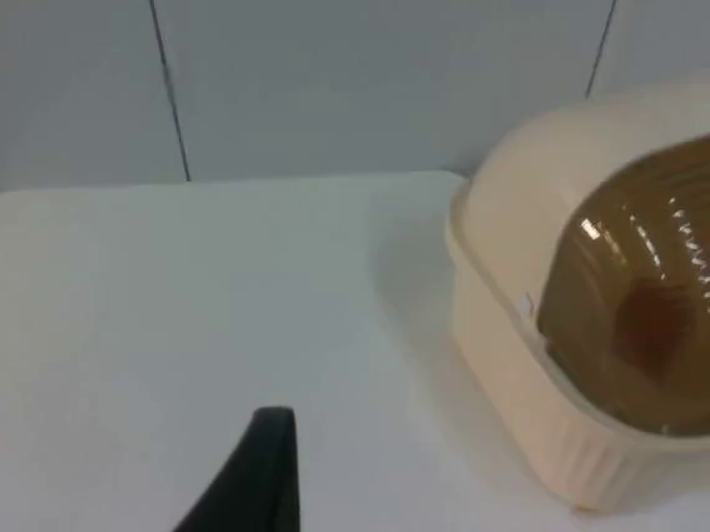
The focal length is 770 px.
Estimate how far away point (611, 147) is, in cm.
43.5
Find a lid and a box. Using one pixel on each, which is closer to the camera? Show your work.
Lid: pixel (648, 294), depth ≈ 43.8 cm
Box: pixel (509, 371), depth ≈ 54.4 cm
Compare the depths: 43.8 < 54.4
Closer: lid
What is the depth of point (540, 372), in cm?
48.0
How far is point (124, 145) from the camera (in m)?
0.756
